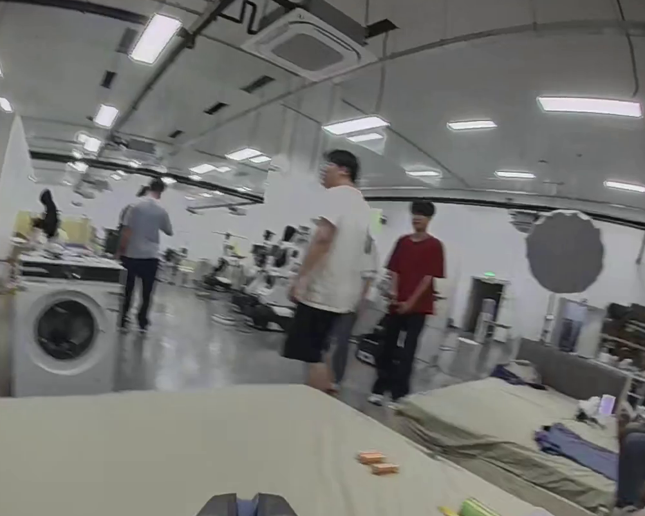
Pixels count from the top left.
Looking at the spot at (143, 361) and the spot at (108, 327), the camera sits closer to the spot at (108, 327).
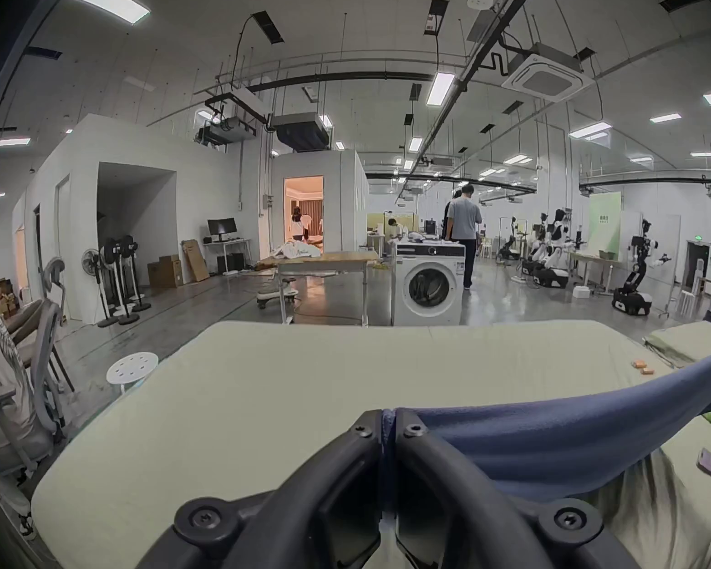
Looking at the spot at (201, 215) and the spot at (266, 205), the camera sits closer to the spot at (201, 215).
